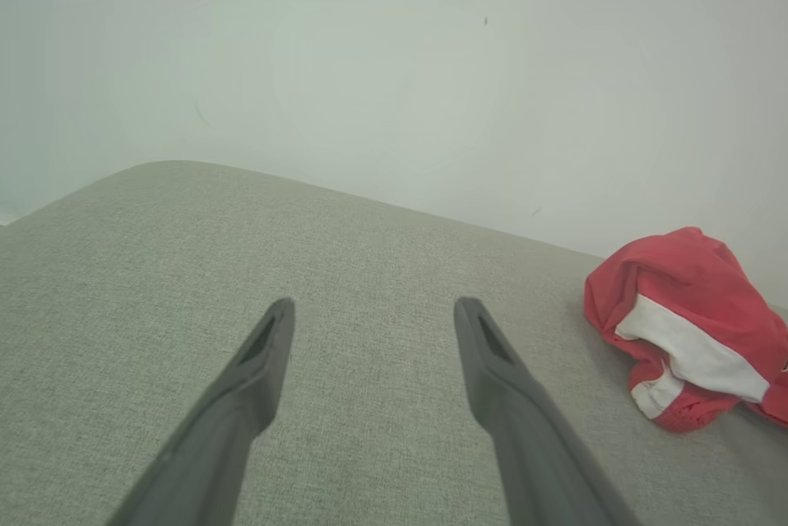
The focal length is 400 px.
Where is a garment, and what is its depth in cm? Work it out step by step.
Pixel: (678, 309)
Edge pixels: (633, 399), (779, 316)
Span in pixels = sqrt((779 - 633)^2 + (399 - 316)^2) = 168 px
Physical span: about 11.0 cm
Distance = focal length * physical span / span in pixels = 400 * 11.0 / 168 = 26.2 cm
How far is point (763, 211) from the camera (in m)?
0.675
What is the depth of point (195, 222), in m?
0.365
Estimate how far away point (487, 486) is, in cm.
21.9
